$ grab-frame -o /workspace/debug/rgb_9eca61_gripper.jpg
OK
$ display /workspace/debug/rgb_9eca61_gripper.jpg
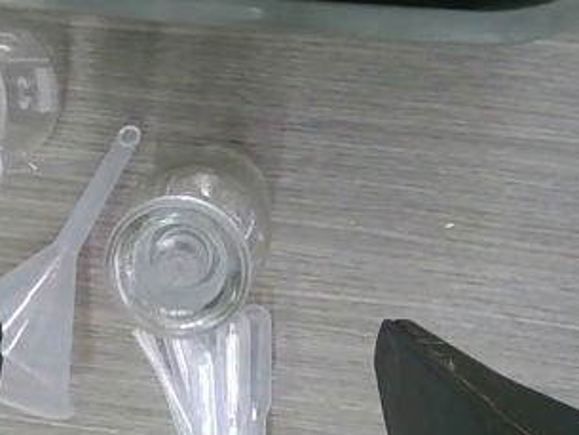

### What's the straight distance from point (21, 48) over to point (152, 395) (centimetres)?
14.1 cm

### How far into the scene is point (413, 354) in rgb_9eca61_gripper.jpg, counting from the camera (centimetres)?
12.7 cm

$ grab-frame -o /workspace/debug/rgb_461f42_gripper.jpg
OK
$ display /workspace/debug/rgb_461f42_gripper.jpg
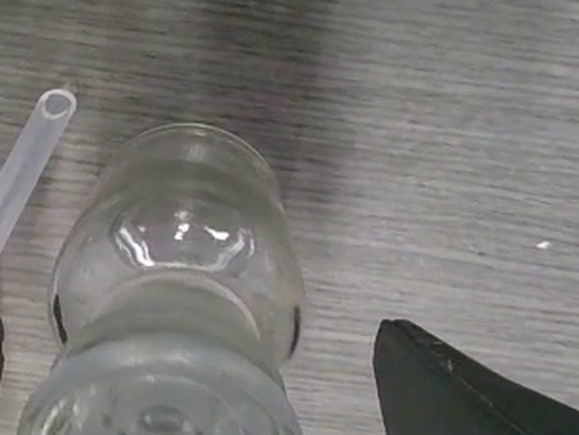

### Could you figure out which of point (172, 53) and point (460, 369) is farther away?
point (172, 53)

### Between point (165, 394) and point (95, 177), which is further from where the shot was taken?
point (95, 177)

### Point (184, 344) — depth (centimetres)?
9.1 cm

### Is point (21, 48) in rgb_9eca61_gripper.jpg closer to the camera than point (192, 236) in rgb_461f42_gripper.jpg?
nope

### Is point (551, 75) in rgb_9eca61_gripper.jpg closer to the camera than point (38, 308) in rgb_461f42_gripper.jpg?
nope

